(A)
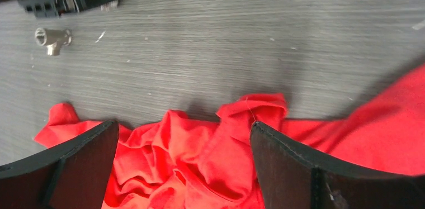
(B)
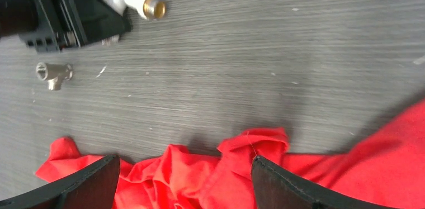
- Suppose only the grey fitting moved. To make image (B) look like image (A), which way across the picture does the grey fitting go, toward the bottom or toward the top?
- Toward the top.
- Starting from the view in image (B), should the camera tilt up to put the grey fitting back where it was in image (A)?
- No.
